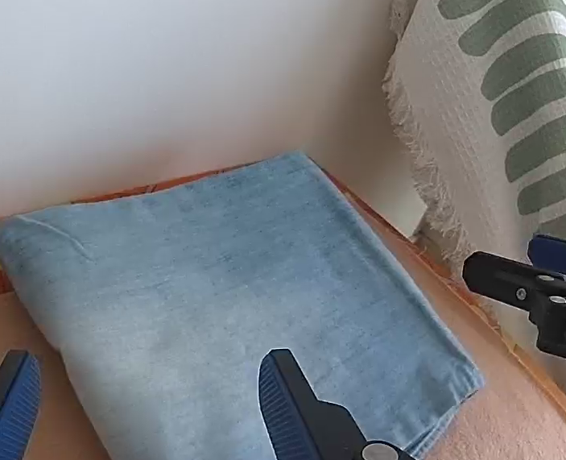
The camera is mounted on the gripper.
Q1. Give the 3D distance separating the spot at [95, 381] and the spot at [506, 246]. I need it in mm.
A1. 376 millimeters

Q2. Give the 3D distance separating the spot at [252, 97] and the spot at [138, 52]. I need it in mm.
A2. 135 millimeters

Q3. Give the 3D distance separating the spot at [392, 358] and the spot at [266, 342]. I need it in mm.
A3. 83 millimeters

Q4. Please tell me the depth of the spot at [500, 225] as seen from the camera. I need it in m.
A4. 0.435 meters

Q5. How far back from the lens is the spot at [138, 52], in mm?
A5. 326 millimeters

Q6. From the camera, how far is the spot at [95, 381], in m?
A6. 0.212 meters

